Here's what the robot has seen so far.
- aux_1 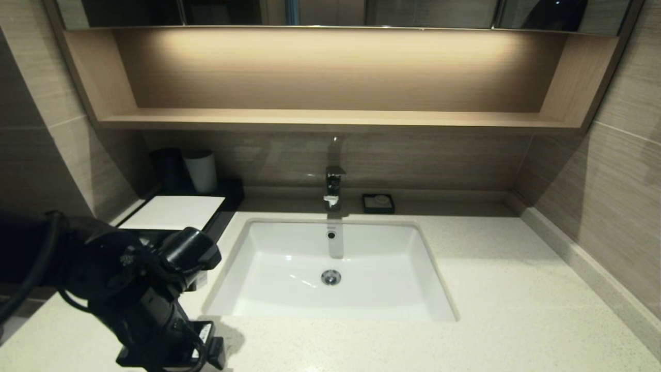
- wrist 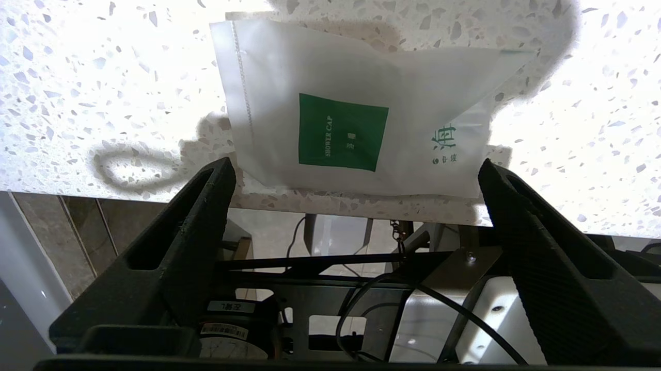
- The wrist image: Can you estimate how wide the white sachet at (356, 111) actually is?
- 2.2 inches
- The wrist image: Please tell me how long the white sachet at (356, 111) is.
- 3.9 inches
